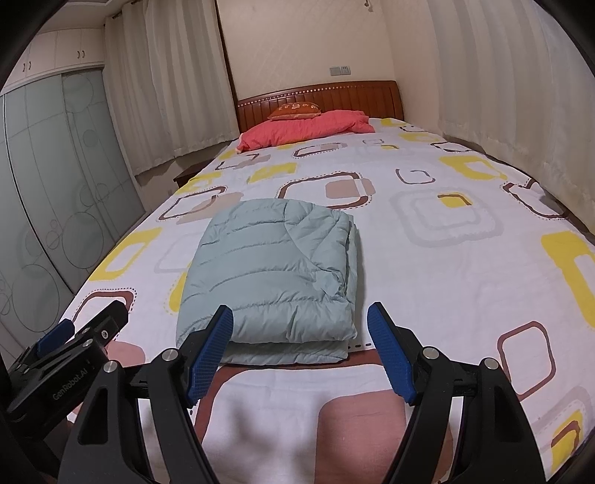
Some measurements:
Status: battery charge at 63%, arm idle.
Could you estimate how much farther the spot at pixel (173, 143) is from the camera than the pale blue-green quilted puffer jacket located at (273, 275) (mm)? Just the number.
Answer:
1386
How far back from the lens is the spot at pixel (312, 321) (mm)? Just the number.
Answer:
211
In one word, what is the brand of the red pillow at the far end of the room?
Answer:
Unknown
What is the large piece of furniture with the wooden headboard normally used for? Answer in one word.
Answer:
Sleeping
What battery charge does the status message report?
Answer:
The battery charge is reported as 63%.
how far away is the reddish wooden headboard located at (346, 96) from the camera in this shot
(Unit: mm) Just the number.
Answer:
1533
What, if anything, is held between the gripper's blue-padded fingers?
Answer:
Nothing, they are open and empty
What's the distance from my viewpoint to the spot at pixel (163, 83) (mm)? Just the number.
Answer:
1303
